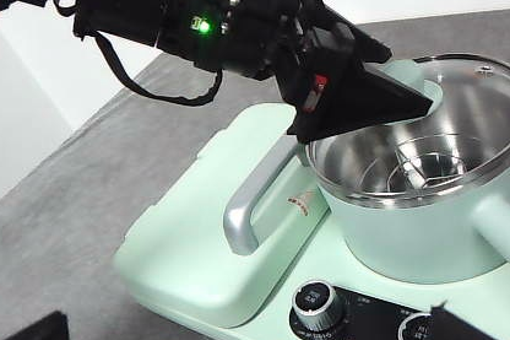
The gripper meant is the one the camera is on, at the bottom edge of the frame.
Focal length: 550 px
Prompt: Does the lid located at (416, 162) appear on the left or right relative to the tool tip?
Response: The lid located at (416, 162)? right.

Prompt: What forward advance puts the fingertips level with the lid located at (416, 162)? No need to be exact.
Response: 0.29 meters.

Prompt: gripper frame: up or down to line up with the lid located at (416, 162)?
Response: Move the gripper down.

